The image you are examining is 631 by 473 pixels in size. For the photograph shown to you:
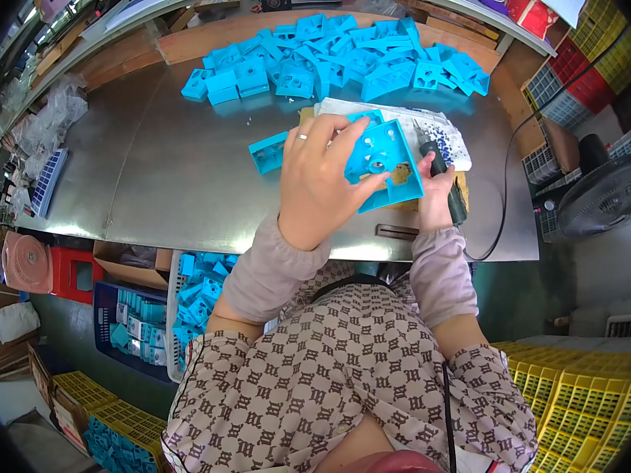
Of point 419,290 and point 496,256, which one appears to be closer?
point 419,290

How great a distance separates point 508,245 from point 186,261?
1.074 meters

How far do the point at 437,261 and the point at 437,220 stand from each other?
69 mm

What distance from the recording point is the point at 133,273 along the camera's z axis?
103.6 cm

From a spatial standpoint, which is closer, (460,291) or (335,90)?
(460,291)

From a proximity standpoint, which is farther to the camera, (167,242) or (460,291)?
(167,242)

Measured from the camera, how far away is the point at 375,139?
23.9 centimetres

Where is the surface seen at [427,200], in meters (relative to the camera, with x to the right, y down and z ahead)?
(0.190, -0.061, 0.377)

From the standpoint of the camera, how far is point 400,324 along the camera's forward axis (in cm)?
27.8

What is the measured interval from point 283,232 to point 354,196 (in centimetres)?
8.2

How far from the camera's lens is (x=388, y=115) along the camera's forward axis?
48.6 centimetres

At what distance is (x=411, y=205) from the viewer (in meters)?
0.470

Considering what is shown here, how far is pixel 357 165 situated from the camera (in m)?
0.272

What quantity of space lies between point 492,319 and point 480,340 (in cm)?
123.3

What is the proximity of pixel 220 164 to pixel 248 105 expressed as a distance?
0.193 meters

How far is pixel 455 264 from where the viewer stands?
0.325 m

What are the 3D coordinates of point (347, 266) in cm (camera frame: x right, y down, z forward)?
(9.4, 8.9, 70.0)

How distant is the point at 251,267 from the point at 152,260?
95.1 cm

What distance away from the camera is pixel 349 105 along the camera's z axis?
492mm

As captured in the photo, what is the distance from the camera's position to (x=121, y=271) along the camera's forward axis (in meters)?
1.024

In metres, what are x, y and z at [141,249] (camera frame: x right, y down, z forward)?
(-0.849, 0.070, 0.962)

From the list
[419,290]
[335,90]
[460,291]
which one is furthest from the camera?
[335,90]

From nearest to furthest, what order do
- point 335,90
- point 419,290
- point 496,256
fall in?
point 419,290 → point 496,256 → point 335,90
